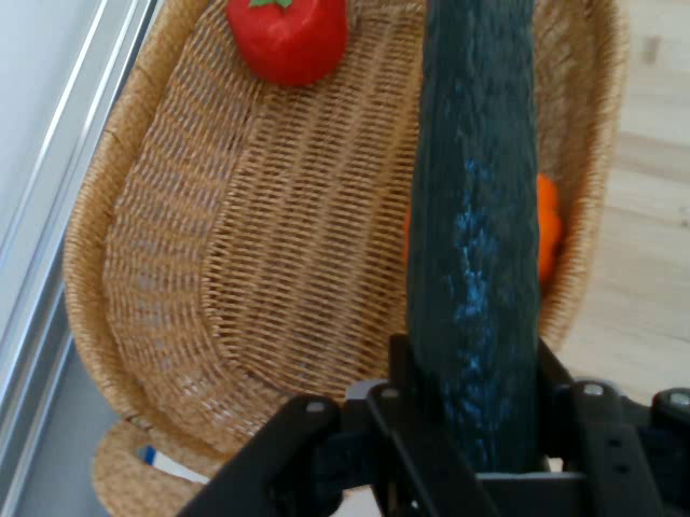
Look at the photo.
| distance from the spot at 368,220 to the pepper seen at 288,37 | 118 mm |
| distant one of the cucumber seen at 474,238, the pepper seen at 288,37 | the pepper |
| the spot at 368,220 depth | 392 mm |
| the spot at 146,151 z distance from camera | 392 mm |
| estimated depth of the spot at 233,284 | 395 mm |
